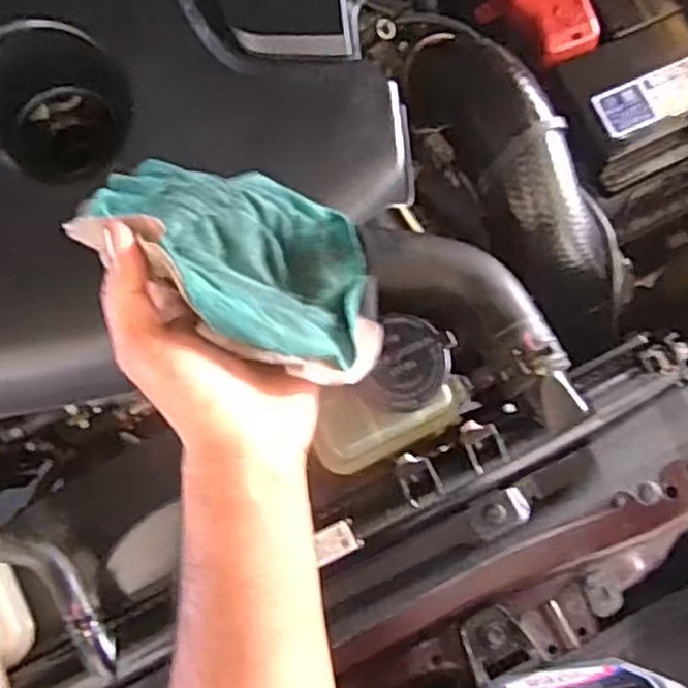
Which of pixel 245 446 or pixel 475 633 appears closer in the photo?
pixel 245 446

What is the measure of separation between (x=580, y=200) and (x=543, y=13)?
0.16m

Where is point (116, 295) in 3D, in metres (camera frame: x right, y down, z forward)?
(-0.103, -0.020, 0.352)

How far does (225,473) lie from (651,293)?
523 mm

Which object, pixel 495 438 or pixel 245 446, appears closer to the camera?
pixel 245 446

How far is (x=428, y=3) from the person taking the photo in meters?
0.69

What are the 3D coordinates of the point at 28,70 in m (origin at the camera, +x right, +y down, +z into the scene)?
(-0.208, -0.177, 0.540)

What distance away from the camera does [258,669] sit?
13.27 inches

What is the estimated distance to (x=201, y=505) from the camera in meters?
0.35

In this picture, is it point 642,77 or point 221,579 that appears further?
point 642,77

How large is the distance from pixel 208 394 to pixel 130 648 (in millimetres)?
220

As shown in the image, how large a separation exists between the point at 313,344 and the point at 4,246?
0.23 m

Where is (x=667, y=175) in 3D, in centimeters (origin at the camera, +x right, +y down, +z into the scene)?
(28.2, -14.3, 66.1)

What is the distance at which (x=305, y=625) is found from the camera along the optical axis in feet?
1.17

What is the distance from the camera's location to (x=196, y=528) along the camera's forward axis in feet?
1.16

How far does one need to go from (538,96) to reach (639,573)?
341mm

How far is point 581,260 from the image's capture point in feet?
1.82

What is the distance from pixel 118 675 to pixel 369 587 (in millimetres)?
169

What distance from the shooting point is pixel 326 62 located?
527mm

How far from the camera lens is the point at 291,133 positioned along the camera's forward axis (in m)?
0.55

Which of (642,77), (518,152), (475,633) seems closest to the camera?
(475,633)

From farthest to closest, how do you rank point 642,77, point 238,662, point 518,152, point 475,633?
1. point 642,77
2. point 518,152
3. point 475,633
4. point 238,662

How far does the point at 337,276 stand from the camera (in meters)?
0.43
